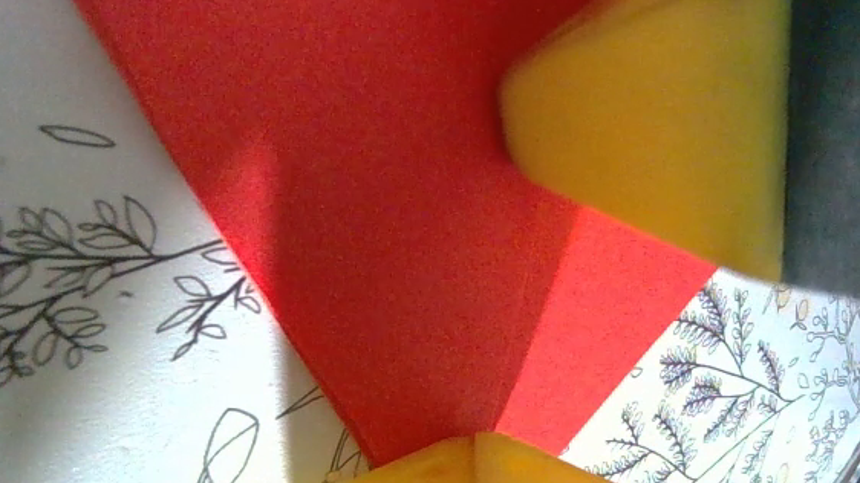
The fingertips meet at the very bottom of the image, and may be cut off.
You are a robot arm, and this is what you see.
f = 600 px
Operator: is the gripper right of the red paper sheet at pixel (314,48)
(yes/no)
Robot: Yes.
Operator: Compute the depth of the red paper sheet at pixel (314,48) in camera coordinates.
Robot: 6.7 cm.
